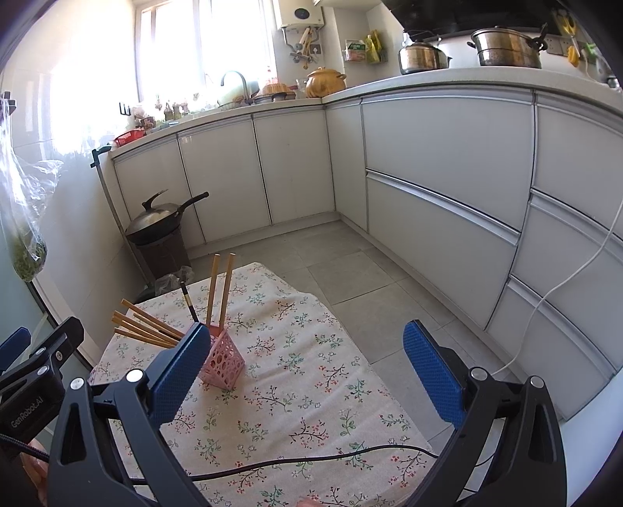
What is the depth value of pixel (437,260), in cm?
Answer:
approx. 71.4cm
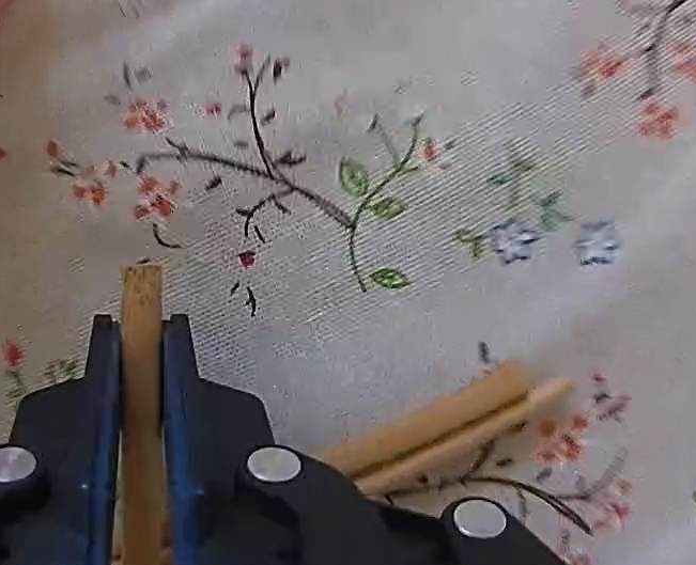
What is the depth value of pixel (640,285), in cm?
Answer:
approx. 13.0cm
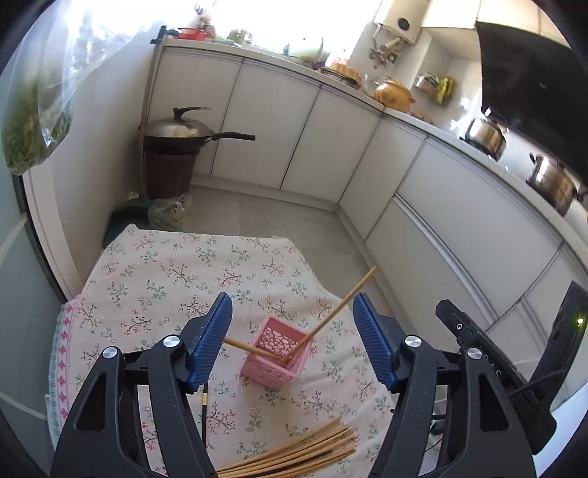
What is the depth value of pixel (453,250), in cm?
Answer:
approx. 66.6cm
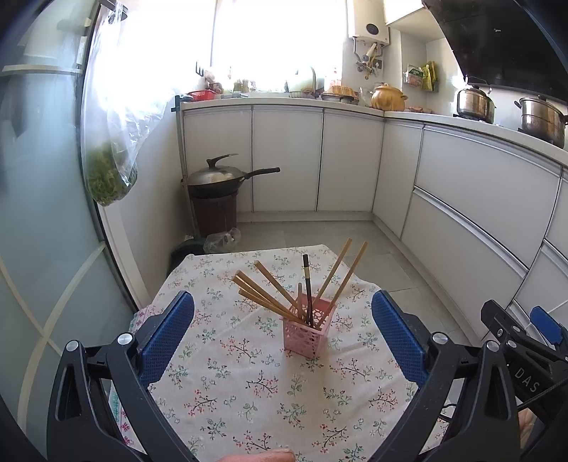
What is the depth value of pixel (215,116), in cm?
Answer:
approx. 104.7cm
